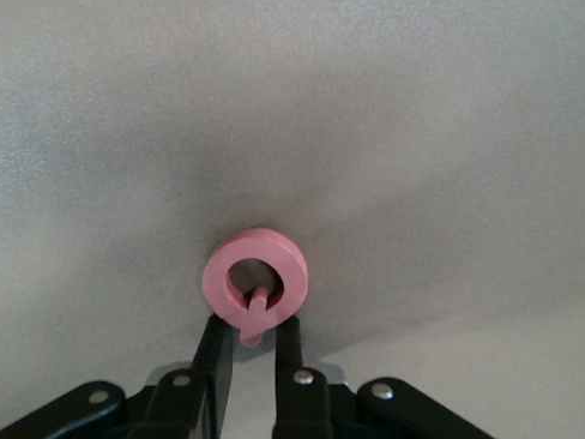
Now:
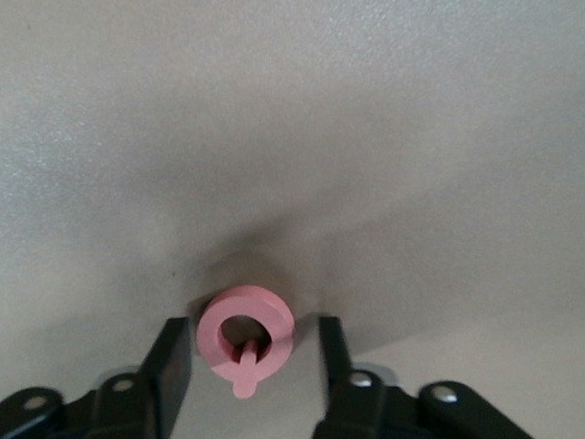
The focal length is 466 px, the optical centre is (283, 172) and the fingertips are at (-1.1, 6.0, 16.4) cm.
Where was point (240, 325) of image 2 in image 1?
[250, 269]
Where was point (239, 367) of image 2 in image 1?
[247, 314]
